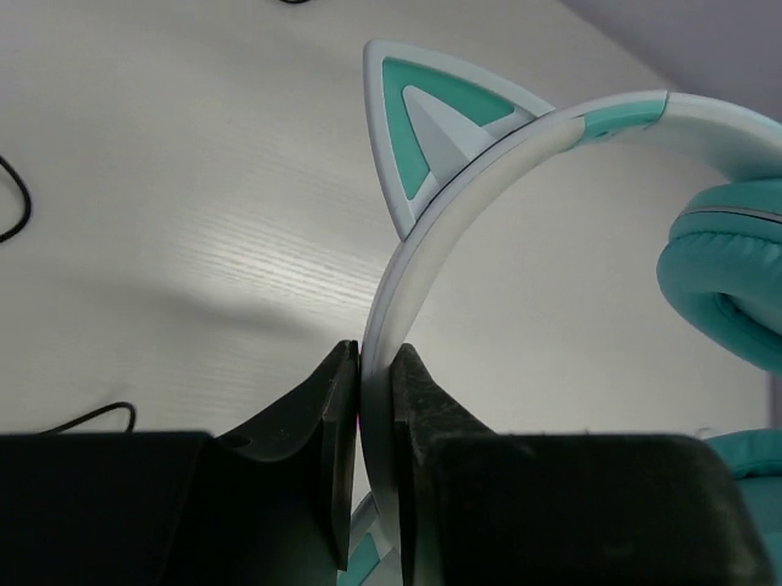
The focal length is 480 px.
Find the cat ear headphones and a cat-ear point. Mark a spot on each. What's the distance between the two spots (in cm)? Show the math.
Cat ear headphones: pixel (733, 281), depth ≈ 13.5 cm
Cat-ear point: pixel (422, 116), depth ≈ 12.5 cm
Gap across the image ≈ 9.9 cm
Depth gap = 13.5 - 12.5 = 1.0 cm
Distance = √(gap across the image² + depth gap²) = √(9.9² + 1.0²) = 10.0 cm
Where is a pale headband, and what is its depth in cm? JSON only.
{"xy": [477, 208], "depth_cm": 12.6}
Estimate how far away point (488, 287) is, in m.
0.394
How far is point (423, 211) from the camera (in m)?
0.126
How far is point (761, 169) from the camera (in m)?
0.137
